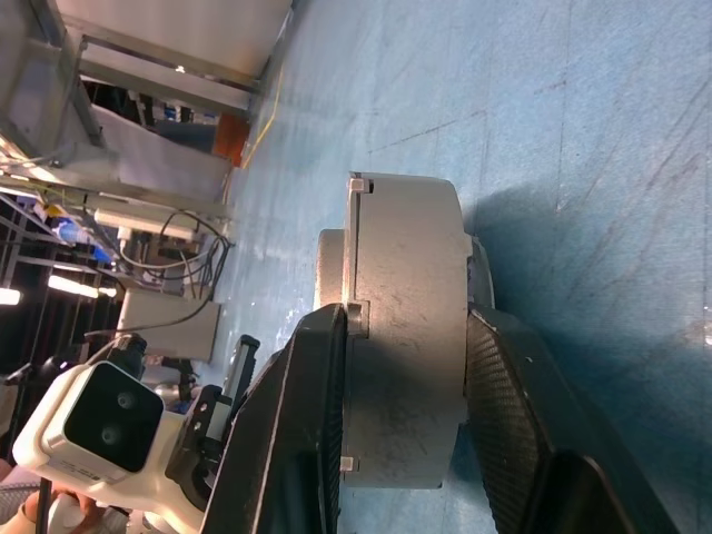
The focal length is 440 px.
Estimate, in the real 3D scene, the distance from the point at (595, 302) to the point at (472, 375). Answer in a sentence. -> The actual distance between the point at (595, 302) and the point at (472, 375) is close to 3.9 cm.
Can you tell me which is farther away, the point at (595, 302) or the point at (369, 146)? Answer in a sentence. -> Measured from the camera, the farther of the point at (595, 302) and the point at (369, 146) is the point at (369, 146).
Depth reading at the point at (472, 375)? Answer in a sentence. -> The z-distance from the camera to the point at (472, 375) is 8.6 cm.
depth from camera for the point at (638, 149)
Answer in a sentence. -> In this image, the depth of the point at (638, 149) is roughly 10.0 cm.
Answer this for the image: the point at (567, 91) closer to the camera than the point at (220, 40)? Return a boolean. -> true
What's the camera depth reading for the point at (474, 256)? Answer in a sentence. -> In this image, the depth of the point at (474, 256) is roughly 10.9 cm.
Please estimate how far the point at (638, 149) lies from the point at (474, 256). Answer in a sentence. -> Taking depth into account, the point at (638, 149) and the point at (474, 256) are 4.4 cm apart.
